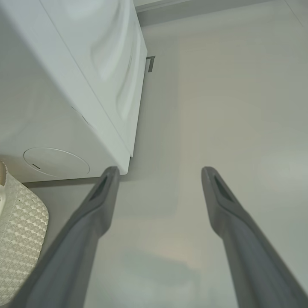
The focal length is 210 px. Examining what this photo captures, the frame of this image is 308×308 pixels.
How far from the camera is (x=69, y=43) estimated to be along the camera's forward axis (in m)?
0.267

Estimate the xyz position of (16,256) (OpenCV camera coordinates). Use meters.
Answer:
(-0.223, 0.166, 0.320)

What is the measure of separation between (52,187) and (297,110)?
56.8cm

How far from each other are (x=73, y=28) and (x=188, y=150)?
300 millimetres

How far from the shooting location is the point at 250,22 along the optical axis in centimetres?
73.9

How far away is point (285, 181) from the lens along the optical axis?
1.205ft

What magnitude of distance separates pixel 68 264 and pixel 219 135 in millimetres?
449

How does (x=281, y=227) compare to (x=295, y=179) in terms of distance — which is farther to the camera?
(x=295, y=179)

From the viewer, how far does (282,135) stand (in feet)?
1.407

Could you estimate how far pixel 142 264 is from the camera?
0.337 m

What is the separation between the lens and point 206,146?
457mm

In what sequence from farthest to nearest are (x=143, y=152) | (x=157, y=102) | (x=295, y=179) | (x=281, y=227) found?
1. (x=157, y=102)
2. (x=143, y=152)
3. (x=295, y=179)
4. (x=281, y=227)

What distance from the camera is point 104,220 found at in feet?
0.277

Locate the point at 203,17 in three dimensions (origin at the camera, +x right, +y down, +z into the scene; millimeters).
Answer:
(193, -539, 864)

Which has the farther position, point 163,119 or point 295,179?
point 163,119

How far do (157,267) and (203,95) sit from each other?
43.3 centimetres

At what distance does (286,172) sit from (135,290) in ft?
1.091

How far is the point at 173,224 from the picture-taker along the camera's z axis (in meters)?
0.367

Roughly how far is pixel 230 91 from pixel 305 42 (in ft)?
0.917

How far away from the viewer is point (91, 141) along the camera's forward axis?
0.330 metres

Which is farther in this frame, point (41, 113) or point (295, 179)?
point (295, 179)

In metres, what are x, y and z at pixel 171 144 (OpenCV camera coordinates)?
(0.039, -0.021, 0.486)

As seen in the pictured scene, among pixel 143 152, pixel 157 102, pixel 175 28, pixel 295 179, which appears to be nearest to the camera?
pixel 295 179
